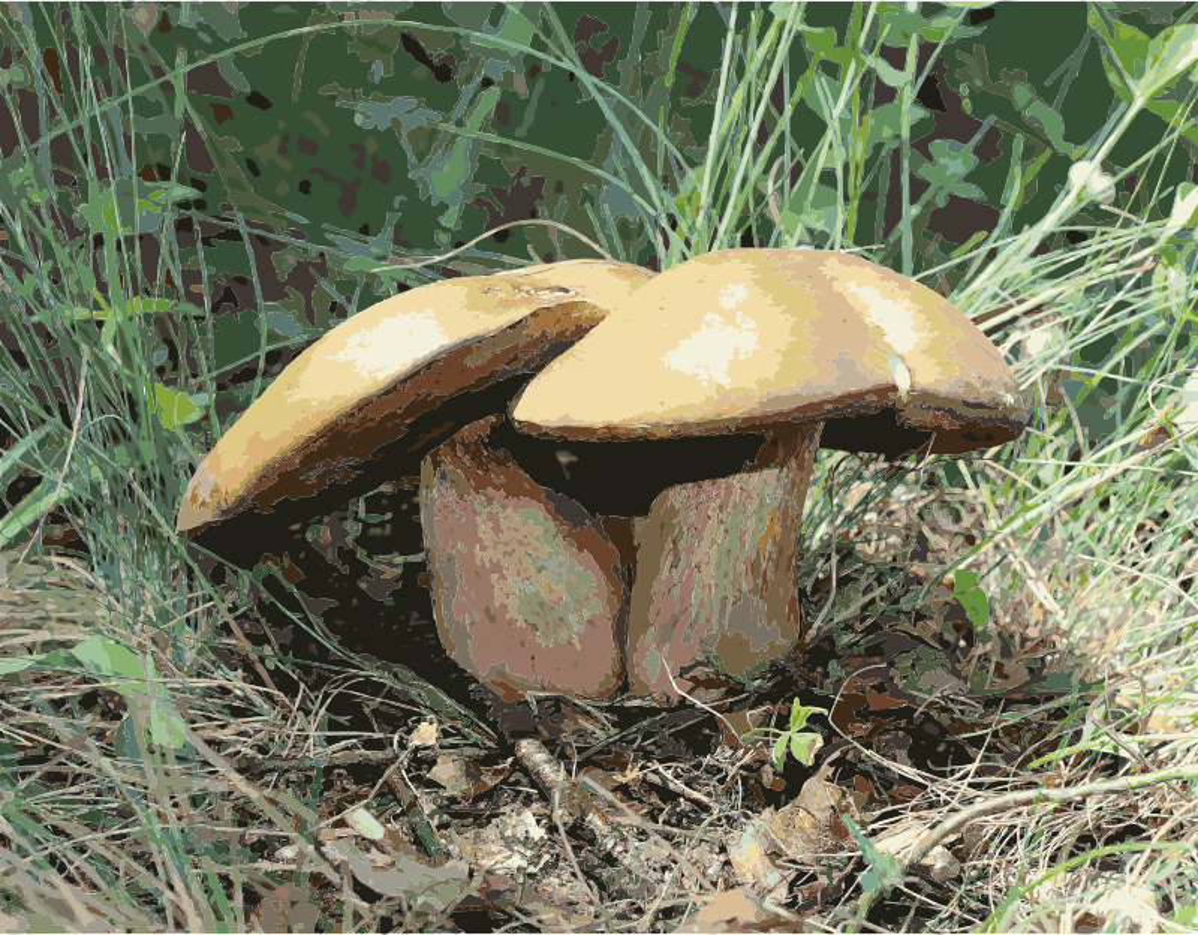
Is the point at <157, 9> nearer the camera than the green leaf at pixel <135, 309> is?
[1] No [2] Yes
1
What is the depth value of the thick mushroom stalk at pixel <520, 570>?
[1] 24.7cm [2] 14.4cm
1
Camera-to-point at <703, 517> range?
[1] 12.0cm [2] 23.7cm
2
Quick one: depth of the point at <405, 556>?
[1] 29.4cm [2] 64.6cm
1
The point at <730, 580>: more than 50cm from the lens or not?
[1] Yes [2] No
2
